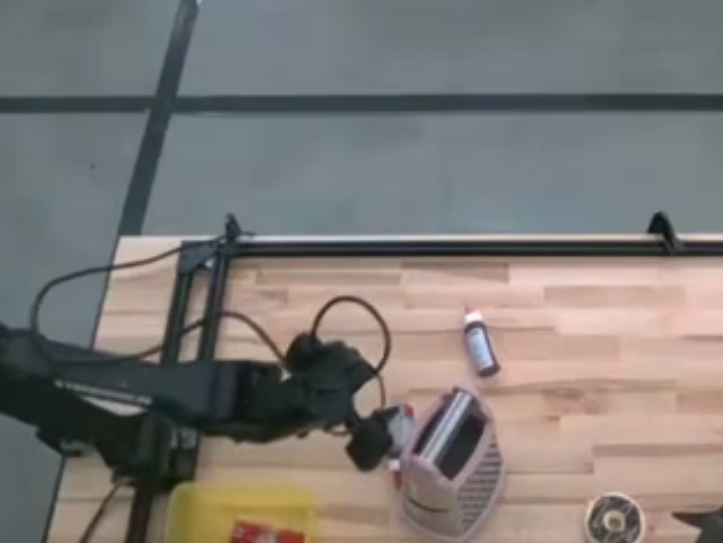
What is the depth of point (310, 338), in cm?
91.4
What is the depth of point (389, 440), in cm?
86.8
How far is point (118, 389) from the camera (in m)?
0.72
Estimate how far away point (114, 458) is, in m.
0.89
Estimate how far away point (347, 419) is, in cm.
89.0
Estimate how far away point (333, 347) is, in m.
0.86
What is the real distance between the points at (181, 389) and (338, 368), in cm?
17.6
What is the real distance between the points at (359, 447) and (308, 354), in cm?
13.2
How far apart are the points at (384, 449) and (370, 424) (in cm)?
3.4
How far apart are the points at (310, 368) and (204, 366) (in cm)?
17.0
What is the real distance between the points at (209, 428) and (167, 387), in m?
0.06
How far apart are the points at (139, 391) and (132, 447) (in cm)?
19.5
